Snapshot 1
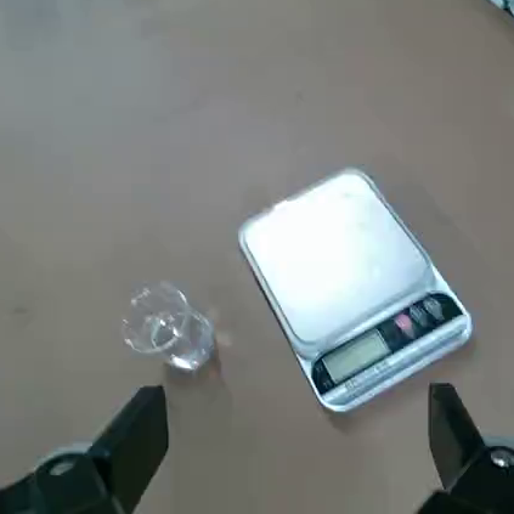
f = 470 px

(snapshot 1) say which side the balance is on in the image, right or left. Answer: right
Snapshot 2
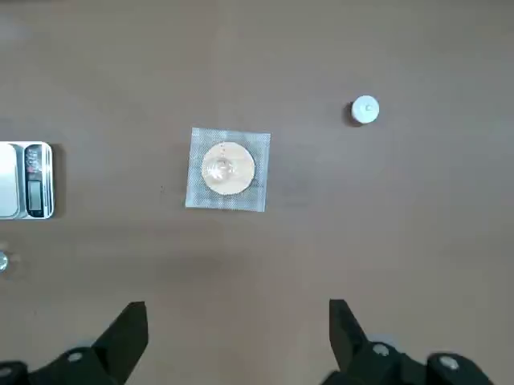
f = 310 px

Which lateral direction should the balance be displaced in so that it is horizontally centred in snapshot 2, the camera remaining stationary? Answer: right
